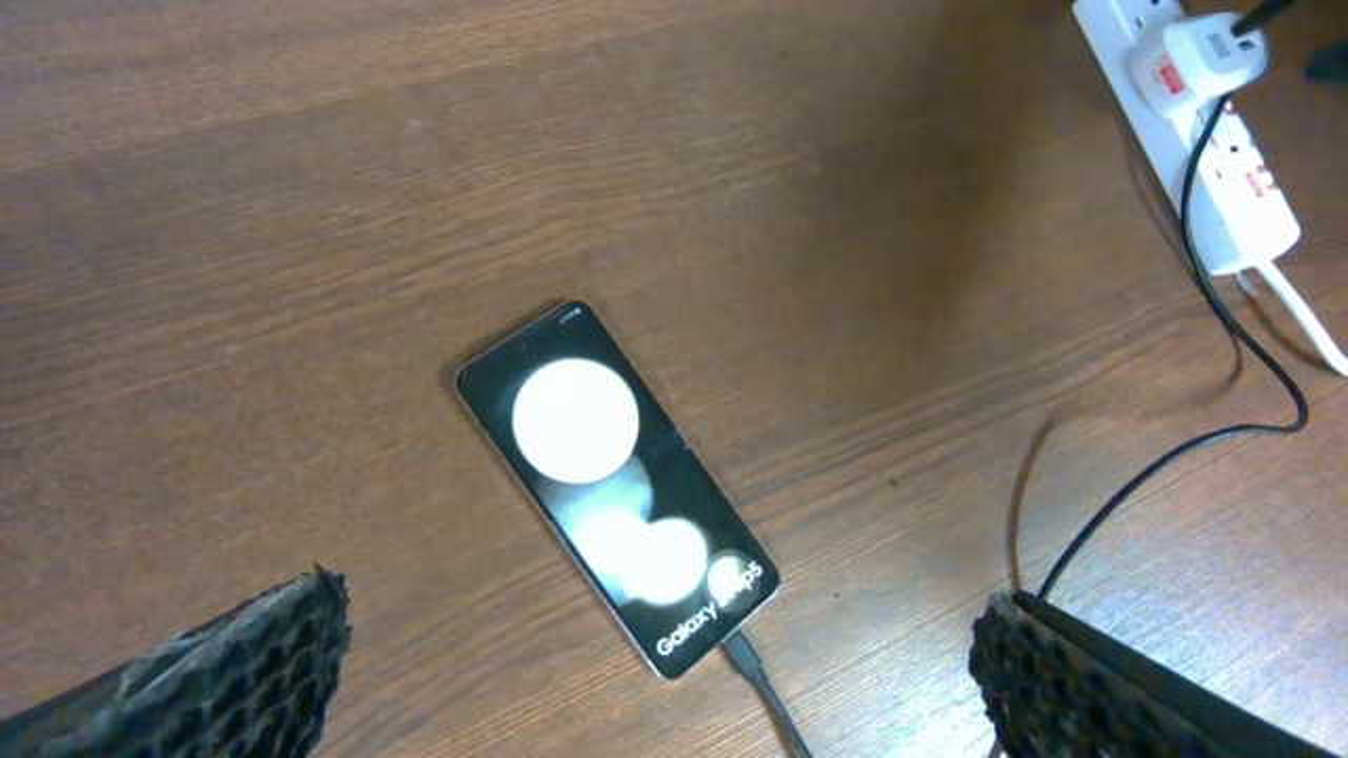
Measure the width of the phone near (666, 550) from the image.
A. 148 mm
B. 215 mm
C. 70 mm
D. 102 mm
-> C
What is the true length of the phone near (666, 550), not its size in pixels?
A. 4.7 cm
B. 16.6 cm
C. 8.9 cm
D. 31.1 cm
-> B
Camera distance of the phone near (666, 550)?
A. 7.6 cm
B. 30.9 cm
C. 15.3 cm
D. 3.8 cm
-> B
